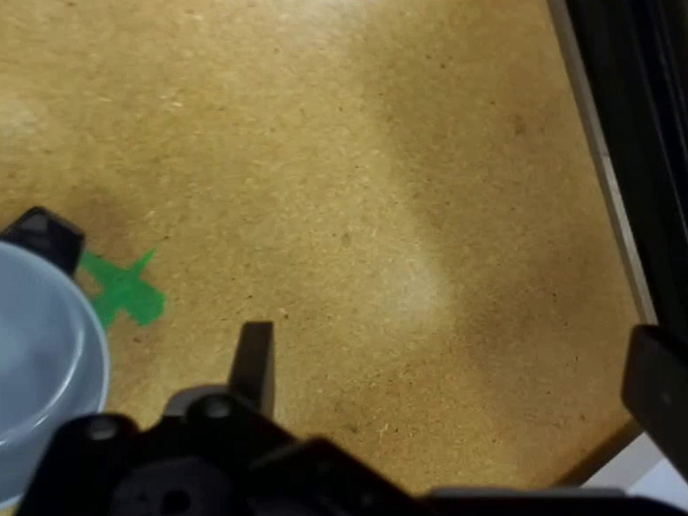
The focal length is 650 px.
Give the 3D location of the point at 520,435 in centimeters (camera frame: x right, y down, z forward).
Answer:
(13.6, 13.7, 50.2)

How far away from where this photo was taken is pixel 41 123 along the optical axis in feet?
1.060

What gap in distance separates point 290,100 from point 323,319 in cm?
13.6

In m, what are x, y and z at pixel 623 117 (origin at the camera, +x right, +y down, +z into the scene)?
(0.194, -0.098, 0.456)

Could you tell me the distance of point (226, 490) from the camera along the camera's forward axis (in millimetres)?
115

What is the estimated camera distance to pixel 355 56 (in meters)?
0.391

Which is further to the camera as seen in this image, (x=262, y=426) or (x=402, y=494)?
(x=262, y=426)

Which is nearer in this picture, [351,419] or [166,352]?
[166,352]

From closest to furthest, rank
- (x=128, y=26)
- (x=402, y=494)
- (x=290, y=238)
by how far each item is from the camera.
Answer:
1. (x=402, y=494)
2. (x=128, y=26)
3. (x=290, y=238)

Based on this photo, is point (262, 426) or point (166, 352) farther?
point (166, 352)

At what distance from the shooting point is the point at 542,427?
0.511m

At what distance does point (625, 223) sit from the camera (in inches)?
19.68

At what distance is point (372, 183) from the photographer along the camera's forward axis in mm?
409

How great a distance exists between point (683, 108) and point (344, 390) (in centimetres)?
29.6

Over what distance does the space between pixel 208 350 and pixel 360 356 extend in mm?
103

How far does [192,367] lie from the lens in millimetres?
376

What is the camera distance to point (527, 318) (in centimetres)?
48.6

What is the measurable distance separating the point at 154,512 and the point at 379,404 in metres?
0.336

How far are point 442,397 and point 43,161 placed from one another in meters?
0.299

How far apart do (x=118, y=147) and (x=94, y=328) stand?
0.102 metres

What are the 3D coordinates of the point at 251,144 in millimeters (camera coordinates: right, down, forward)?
(-53, -65, 372)

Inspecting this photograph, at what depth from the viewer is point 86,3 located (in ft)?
1.063

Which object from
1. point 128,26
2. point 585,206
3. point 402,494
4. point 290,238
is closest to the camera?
point 402,494
